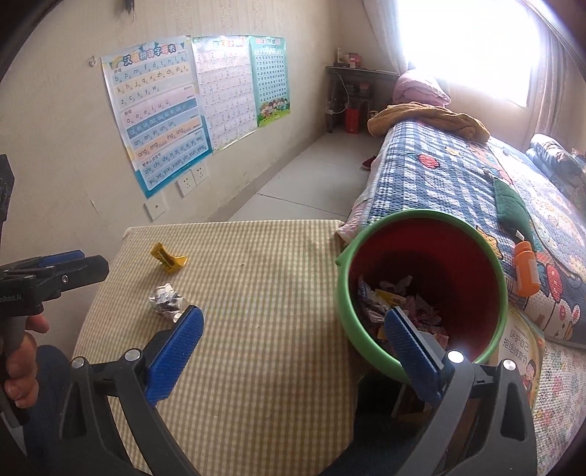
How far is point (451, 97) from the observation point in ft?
4.992

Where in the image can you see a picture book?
[520, 348]

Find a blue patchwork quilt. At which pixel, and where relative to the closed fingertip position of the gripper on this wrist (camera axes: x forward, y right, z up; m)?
(458, 183), offset (0.389, 0.490, 0.226)

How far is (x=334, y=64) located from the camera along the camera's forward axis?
1.749m

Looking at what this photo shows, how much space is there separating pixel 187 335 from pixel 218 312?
27.5cm

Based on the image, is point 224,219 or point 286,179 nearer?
point 224,219

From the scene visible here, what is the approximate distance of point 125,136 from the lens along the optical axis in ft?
1.753

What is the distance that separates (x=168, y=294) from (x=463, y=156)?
1095mm

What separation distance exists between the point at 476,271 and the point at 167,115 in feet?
3.317

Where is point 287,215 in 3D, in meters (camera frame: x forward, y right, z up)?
(1.209, -0.032, 0.173)

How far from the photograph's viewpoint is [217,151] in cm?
97.4

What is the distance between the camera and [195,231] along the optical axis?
482 millimetres

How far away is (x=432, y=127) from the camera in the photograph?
3.056ft

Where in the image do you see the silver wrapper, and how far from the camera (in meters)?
[167,297], 0.330 meters

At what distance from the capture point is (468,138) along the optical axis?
2.869 feet

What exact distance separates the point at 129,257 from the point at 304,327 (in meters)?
0.437

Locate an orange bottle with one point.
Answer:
(526, 269)

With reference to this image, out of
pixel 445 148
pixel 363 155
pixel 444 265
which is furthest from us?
pixel 363 155

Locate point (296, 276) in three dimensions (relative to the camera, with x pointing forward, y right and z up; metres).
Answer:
(0.382, 0.005, -0.051)

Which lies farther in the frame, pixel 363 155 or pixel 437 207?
pixel 363 155

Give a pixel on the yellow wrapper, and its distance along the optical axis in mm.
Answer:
(167, 257), 384 mm

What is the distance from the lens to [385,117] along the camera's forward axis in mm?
1102
